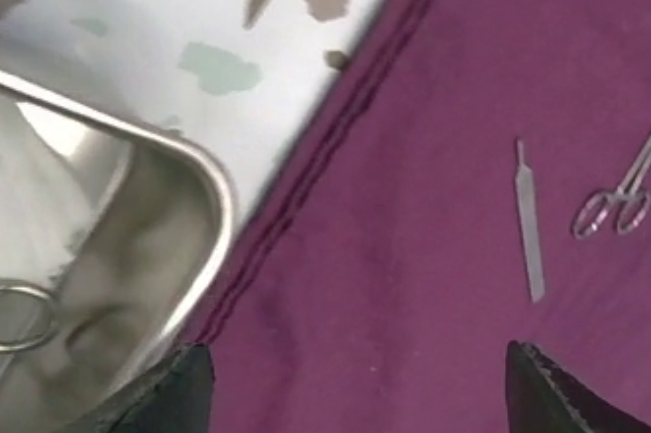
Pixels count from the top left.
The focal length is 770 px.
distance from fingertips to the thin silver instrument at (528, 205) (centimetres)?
22
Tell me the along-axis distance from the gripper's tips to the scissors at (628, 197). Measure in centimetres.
20
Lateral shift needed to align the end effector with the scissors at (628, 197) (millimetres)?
131 right
